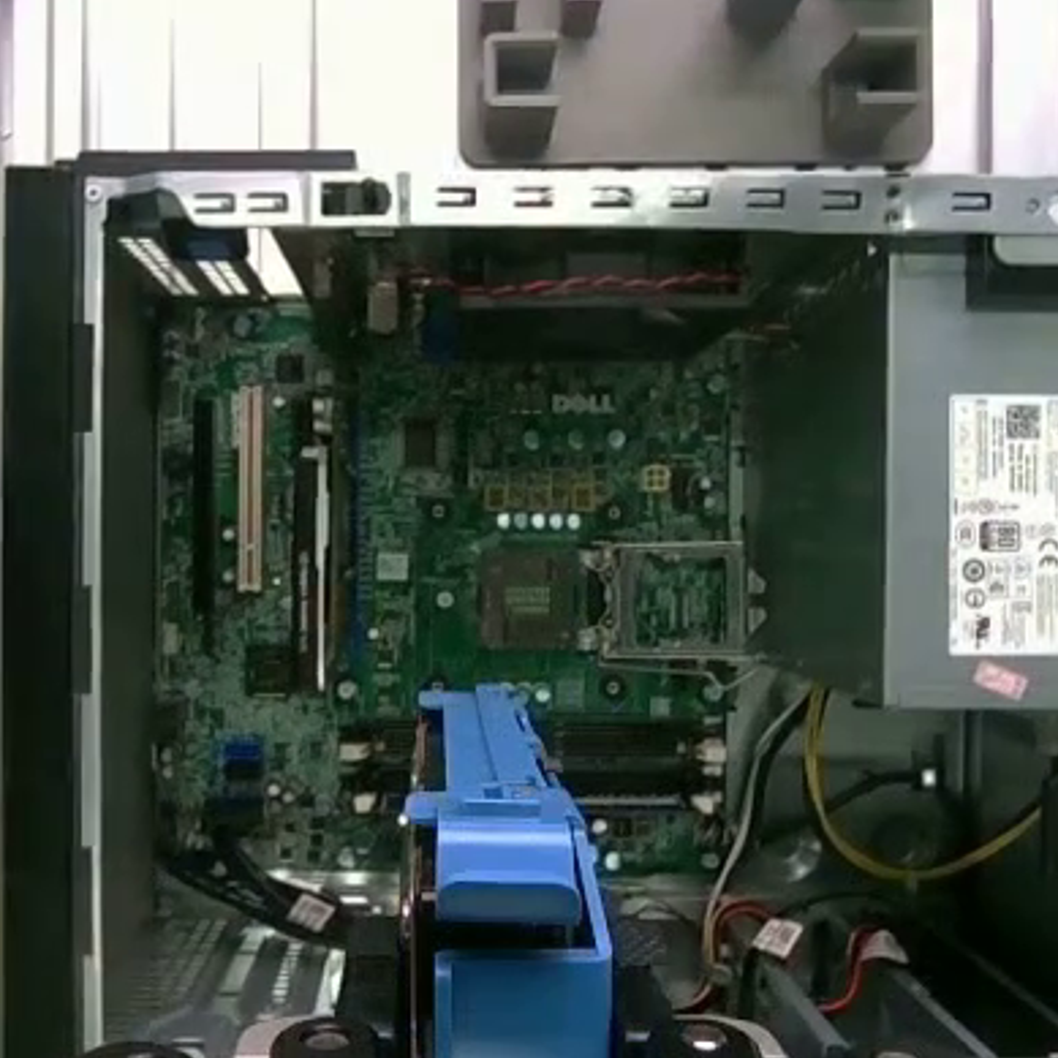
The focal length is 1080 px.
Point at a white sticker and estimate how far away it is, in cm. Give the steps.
Pixel: (1021, 447)
Endpoints: (1019, 395), (1019, 654)
Apparent span = 654 - 395 = 259 px
Real span ≈ 7.7 cm
Distance from the camera = focal length × real span / apparent span = 1080 × 7.7 / 259 = 32.1 cm
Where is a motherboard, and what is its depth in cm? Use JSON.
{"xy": [398, 520], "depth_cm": 46.2}
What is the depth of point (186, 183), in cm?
30.4
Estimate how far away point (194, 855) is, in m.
0.437
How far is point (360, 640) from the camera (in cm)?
46.1
